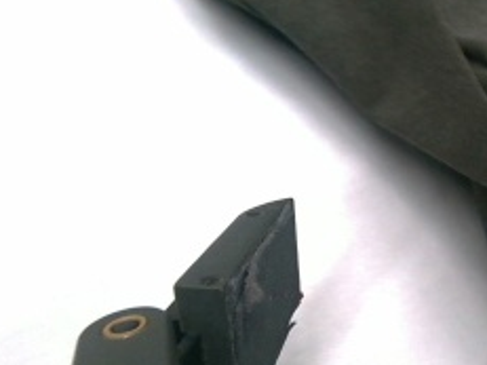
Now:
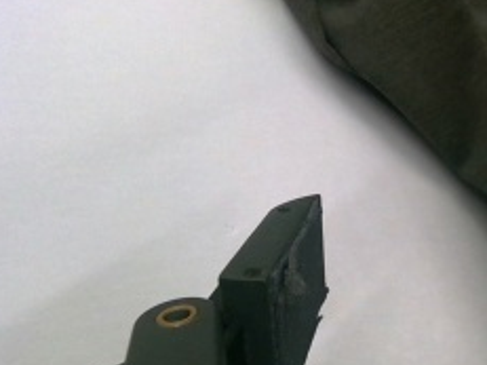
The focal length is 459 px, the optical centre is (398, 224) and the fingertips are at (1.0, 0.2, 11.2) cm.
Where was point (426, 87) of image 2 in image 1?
[330, 8]
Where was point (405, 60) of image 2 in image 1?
out of view
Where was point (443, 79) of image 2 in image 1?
out of view
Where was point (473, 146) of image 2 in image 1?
[392, 81]
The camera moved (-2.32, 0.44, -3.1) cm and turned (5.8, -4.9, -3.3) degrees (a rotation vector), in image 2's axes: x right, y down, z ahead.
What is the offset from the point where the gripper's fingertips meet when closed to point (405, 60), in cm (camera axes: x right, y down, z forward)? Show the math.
Match in image 1: out of view, so can't triangulate
Depth by eye: about 21.1 cm
Right of the camera = (x - centre x) * depth / focal length = (405 - 398) * 21.1 / 459 = 0.3 cm
Down from the camera = (y - centre y) * depth / focal length = (60 - 224) * 21.1 / 459 = -7.5 cm
Offset = (right, down, depth) - fingertips = (0.3, -7.5, 21.1) - (1.0, 0.2, 11.2) = (-0.7, -7.7, 9.9) cm
Between the fingers? no
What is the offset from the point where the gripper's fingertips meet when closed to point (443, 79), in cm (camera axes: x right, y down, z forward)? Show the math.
Match in image 1: out of view, so can't triangulate
Depth by eye: about 20.8 cm
Right of the camera = (x - centre x) * depth / focal length = (443 - 398) * 20.8 / 459 = 2.0 cm
Down from the camera = (y - centre y) * depth / focal length = (79 - 224) * 20.8 / 459 = -6.6 cm
Offset = (right, down, depth) - fingertips = (2.0, -6.6, 20.8) - (1.0, 0.2, 11.2) = (1.0, -6.8, 9.6) cm
Between the fingers? no
